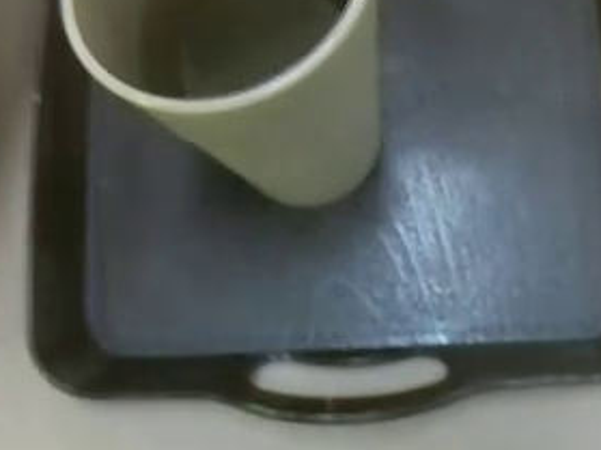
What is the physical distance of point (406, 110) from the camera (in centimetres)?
35.6

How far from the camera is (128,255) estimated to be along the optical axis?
364mm

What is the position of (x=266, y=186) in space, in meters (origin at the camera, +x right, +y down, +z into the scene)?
(-0.014, -0.016, 0.310)

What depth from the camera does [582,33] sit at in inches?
13.82

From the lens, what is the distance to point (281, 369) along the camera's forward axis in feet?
1.123

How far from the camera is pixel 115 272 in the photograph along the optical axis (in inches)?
14.31

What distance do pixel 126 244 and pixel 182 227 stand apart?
0.094 ft

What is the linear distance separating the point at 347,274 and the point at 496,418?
0.299ft

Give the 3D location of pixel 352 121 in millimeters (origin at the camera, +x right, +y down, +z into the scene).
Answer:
(17, -35, 260)

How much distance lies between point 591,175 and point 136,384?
0.224 m

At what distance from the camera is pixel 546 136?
0.344 meters

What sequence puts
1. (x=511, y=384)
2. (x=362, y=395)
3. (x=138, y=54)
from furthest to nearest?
1. (x=362, y=395)
2. (x=511, y=384)
3. (x=138, y=54)

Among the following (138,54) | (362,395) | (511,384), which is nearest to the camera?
(138,54)

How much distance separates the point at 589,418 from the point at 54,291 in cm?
24.8

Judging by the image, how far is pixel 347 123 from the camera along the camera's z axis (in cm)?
25.6

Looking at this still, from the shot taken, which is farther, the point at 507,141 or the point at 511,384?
the point at 507,141

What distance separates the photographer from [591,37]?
35.0 cm

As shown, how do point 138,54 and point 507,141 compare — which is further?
point 507,141

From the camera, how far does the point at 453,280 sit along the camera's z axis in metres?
0.337

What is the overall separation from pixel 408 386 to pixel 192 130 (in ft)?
0.556

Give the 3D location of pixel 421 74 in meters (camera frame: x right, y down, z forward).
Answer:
(0.055, -0.071, 0.358)

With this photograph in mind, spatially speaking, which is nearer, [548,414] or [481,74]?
[548,414]

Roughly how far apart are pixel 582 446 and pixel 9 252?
289mm
